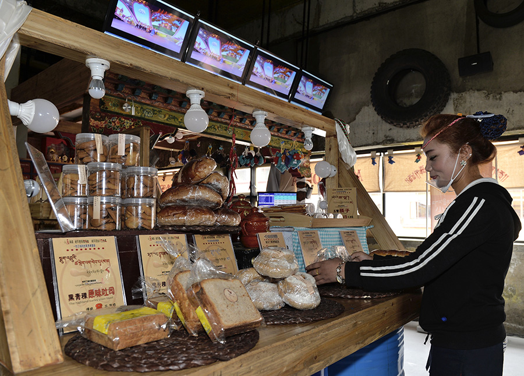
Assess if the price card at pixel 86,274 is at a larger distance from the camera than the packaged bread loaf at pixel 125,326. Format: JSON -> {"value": true}
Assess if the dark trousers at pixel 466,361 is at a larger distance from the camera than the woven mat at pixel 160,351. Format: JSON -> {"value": true}
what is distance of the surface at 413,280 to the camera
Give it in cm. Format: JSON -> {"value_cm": 169.1}
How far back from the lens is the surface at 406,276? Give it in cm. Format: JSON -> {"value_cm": 169.6}
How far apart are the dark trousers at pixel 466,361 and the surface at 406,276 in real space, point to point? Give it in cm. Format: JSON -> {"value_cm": 35.8}
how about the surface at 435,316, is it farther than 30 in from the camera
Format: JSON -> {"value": true}
